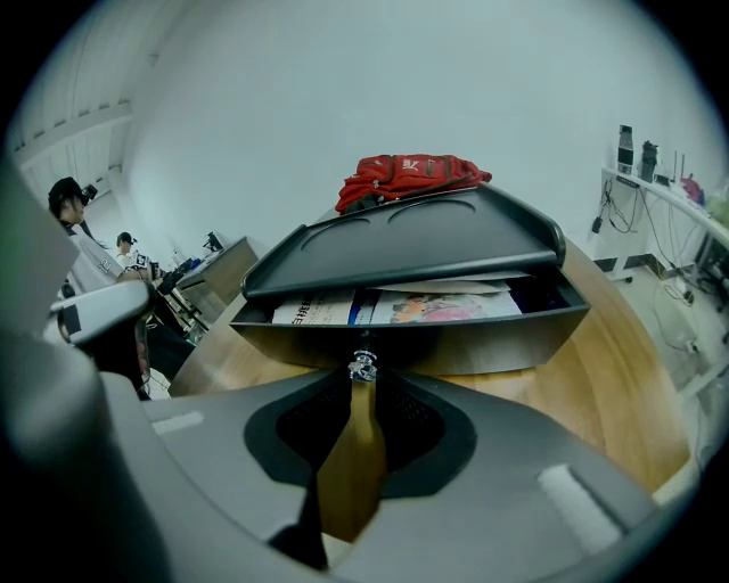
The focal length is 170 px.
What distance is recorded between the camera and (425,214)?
6.05 inches

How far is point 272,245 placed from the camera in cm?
119.8

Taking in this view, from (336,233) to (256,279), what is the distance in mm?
96

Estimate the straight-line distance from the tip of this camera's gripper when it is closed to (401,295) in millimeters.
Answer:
59

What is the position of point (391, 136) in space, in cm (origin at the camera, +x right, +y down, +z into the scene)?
(11.5, -68.7, 62.9)

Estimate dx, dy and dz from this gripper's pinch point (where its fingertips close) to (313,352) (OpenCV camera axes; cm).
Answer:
(-3.3, -0.3, 1.7)

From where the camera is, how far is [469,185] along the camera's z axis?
42.6cm

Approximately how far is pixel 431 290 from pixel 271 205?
3.973 ft

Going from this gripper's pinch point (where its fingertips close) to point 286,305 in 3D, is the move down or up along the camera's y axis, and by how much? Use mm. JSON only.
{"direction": "up", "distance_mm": 38}

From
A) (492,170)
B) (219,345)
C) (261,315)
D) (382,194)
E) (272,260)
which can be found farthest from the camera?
(492,170)

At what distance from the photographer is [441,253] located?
102 mm

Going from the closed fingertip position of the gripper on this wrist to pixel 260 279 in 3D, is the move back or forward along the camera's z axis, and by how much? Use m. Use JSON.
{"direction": "forward", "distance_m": 0.047}

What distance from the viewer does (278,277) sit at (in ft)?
0.485

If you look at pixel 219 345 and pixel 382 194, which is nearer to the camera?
pixel 219 345

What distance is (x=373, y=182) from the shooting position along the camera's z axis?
496 millimetres

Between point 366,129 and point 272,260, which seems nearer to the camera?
point 272,260

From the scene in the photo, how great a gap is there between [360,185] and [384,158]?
0.179 meters

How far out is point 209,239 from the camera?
1227 millimetres

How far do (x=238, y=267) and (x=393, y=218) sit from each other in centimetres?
140.5

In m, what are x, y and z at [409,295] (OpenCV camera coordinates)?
(0.031, 0.006, 0.119)

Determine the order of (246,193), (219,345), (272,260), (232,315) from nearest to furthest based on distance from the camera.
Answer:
(272,260) → (219,345) → (232,315) → (246,193)

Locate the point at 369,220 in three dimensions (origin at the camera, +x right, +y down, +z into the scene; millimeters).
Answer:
(4, -75, 185)

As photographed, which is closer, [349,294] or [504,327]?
[504,327]

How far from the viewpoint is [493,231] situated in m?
0.101

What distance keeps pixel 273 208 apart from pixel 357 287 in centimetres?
117.1

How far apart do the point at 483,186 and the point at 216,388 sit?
0.388m

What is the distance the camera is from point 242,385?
6.05 inches
